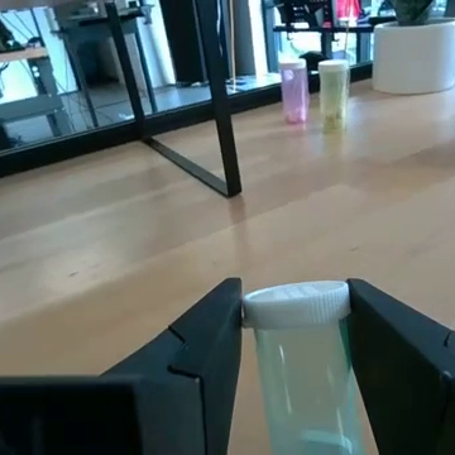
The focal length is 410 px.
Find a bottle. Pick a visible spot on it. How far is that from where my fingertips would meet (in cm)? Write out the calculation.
Where the fingertips would meet: pixel (289, 303), depth ≈ 11.0 cm
Bottle: pixel (293, 68), depth ≈ 40.4 cm
Ahead = object depth − fingertip depth = 40.4 − 11.0 = 29.4 cm
Right of the fingertips ≈ 3.2 cm
Down from the fingertips ≈ -18.0 cm
Straight-line distance = √(ahead² + right² + down²) = √(29.4² + 3.2² + (-18.0)²) = 34.6 cm
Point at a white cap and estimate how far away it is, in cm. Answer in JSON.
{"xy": [302, 303], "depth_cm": 9.2}
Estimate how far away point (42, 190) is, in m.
0.350
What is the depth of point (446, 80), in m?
0.480
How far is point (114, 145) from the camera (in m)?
0.439
